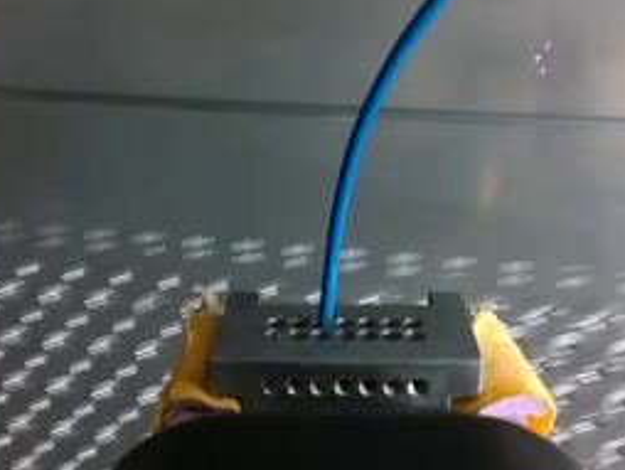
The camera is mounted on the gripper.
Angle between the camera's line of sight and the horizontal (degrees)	72
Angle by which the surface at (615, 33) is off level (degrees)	0
